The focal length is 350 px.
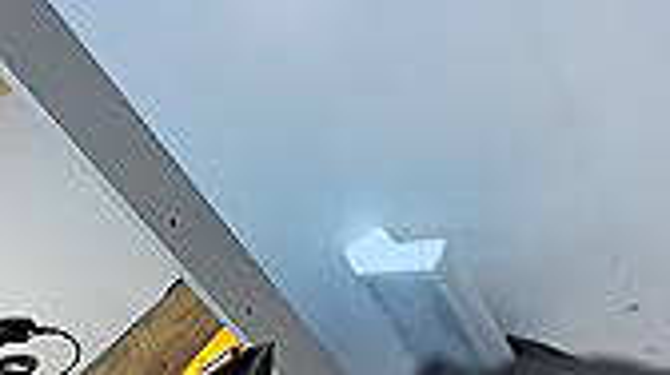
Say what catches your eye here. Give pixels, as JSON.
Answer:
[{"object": "small door handle", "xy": [420, 289]}]

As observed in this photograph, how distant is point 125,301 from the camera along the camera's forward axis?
78.15 inches
